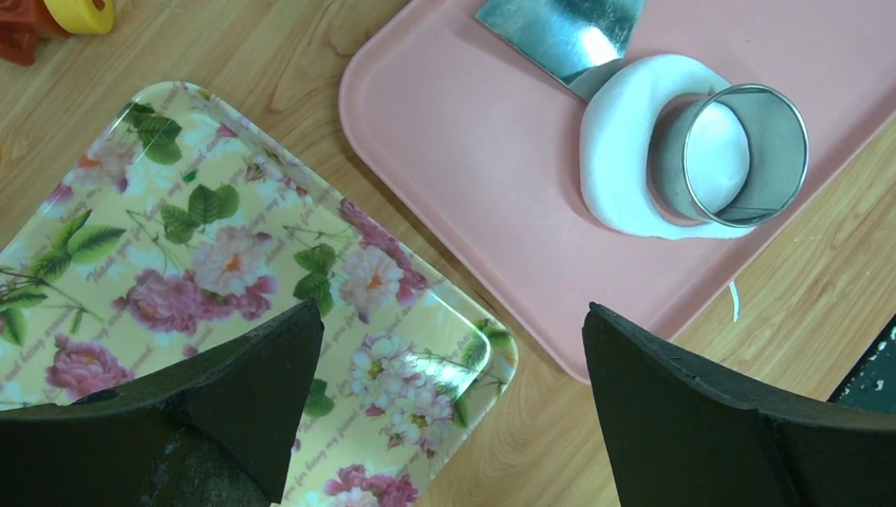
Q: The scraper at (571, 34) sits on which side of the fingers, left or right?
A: right
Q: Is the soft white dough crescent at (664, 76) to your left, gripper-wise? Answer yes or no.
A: No
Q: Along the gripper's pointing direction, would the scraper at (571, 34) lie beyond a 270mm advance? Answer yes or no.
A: No
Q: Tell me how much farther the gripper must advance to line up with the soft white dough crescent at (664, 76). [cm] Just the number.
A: 13.7
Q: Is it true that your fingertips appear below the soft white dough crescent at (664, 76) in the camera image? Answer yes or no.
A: Yes
